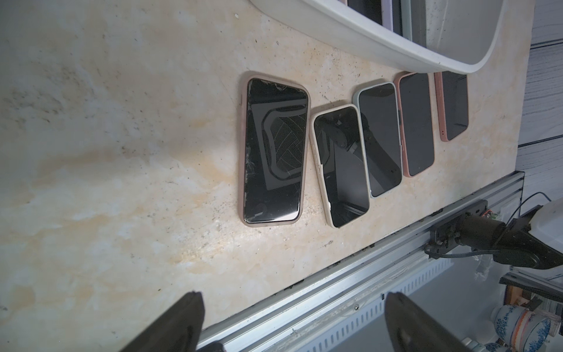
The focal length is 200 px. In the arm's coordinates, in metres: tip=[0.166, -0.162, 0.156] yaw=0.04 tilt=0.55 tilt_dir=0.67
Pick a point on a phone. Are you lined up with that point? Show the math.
Phone: pixel (274, 100)
Spot straight below the gripper: (231, 214)
Gap right in the image ≈ 0.051 m
Gap up in the image ≈ 0.116 m
Image right, in the arm's axes = (cos(yaw), sin(yaw)) = (cos(0.04), sin(0.04)) = (0.999, 0.040)
Image up, in the arm's axes = (-sin(yaw), cos(yaw)) = (-0.040, 0.999)
Move = gap right × image right + gap up × image up = 0.051 × (0.999, 0.040) + 0.116 × (-0.040, 0.999) = (0.046, 0.118) m
Goal = tip + move = (0.166, -0.162) + (0.046, 0.118) = (0.212, -0.044) m
Length of the move = √(0.046² + 0.118²) = 0.127 m
Lined up (within 0.02 m)? 0.127 ≥ 0.02, so no
